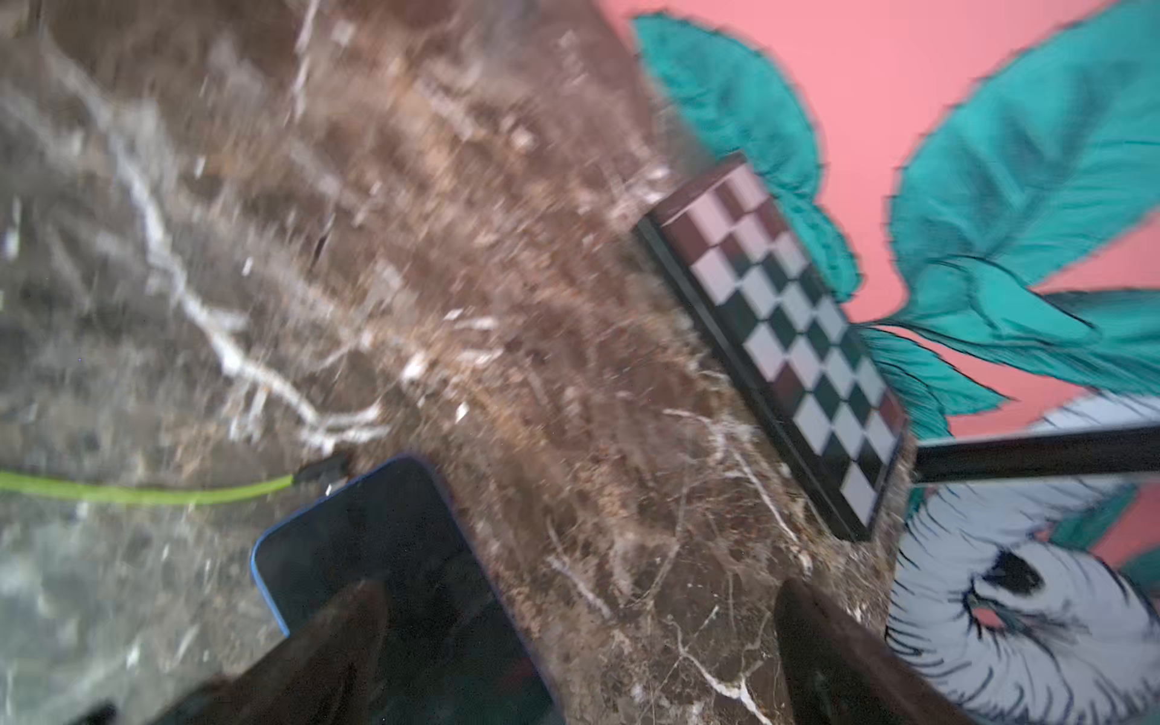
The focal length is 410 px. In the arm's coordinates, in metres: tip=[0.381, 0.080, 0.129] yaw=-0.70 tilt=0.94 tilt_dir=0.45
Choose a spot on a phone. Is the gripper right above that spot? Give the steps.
Phone: at (457, 668)
Going straight down, the gripper lands at: (458, 571)
Error right in the picture ≈ 0.005 m
Error up in the picture ≈ -0.037 m
Picture right, in the arm's axes = (cos(yaw), sin(yaw)) = (cos(-0.70), sin(-0.70)) = (0.765, -0.644)
Picture up, in the arm's axes = (-sin(yaw), cos(yaw)) = (0.644, 0.765)
Move = error right × picture right + error up × picture up = 0.005 × (0.765, -0.644) + (-0.037) × (0.644, 0.765) = (-0.020, -0.032) m
New position = tip + move = (0.381, 0.080) + (-0.020, -0.032) = (0.361, 0.048) m
Distance to move = √((-0.020)² + (-0.032)²) = 0.038 m
Lined up (within 0.02 m)? 0.038 ≥ 0.02, so no
